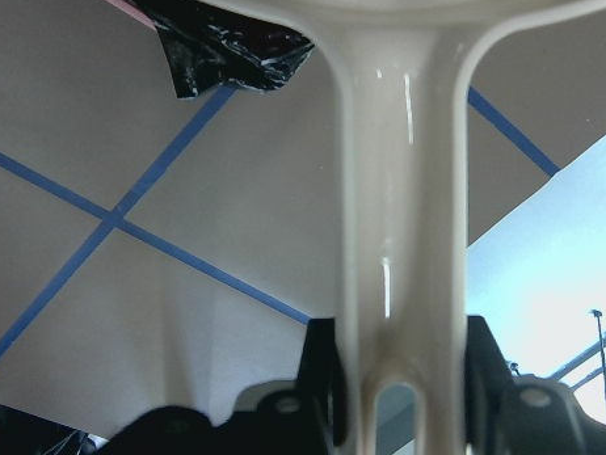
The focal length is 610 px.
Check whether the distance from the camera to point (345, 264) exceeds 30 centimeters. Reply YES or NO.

NO

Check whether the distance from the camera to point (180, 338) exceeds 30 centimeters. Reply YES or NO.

YES

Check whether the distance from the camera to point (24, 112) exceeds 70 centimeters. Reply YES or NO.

NO

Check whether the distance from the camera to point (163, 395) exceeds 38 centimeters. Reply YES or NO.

YES

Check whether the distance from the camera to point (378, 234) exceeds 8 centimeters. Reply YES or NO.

YES

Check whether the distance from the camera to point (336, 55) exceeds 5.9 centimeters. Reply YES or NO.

YES

